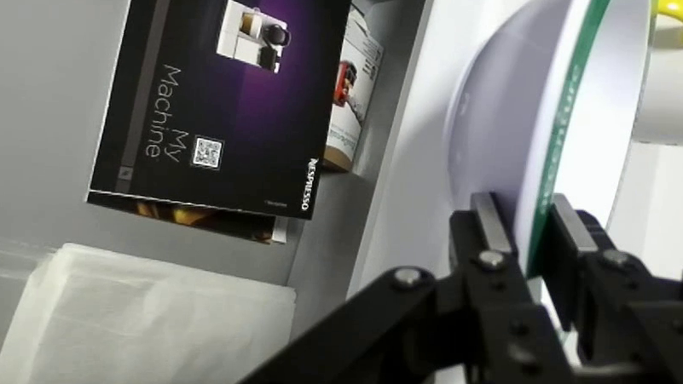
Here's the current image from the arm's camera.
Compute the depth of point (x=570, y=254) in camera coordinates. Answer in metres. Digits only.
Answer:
0.133
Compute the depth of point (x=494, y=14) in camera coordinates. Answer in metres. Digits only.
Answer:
0.279
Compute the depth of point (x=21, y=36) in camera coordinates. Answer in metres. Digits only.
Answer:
0.302
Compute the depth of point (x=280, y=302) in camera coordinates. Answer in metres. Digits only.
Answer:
0.456
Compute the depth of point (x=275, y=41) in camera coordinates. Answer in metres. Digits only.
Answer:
0.395
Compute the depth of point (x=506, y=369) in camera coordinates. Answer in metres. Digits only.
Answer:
0.085
